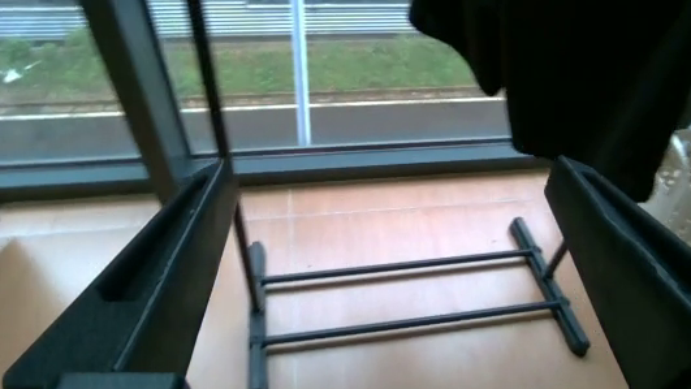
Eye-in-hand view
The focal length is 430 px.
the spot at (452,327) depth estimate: 656 millimeters
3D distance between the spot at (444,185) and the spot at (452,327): 368 millimeters
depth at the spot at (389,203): 922 millimeters
